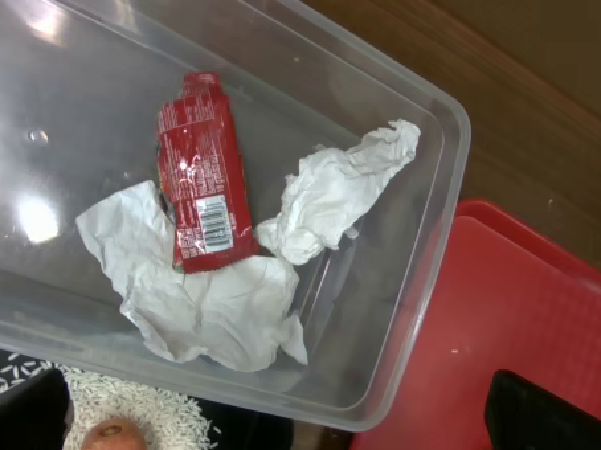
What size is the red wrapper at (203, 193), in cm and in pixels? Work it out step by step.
Real size ≈ 11.5 cm
Opposite edges: (182, 85), (218, 268)
Apparent size = √((218 − 182)² + (268 − 85)²) = 187 px
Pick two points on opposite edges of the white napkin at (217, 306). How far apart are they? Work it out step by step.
Real size ≈ 16.3 cm
Opposite edges: (77, 222), (306, 359)
Apparent size = √((306 − 77)² + (359 − 222)²) = 267 px
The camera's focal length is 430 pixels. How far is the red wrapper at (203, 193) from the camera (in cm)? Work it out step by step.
Distance = focal length × real size ÷ apparent size = 430 × 11.5 ÷ 187 = 26.4 cm
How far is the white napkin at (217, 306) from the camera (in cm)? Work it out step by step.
Distance = focal length × real size ÷ apparent size = 430 × 16.3 ÷ 267 = 26.3 cm
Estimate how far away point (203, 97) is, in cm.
25.3
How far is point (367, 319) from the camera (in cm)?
26.1
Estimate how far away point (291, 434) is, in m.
0.31
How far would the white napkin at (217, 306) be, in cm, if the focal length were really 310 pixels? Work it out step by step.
Distance = focal length × real size ÷ apparent size = 310 × 16.3 ÷ 267 = 18.9 cm
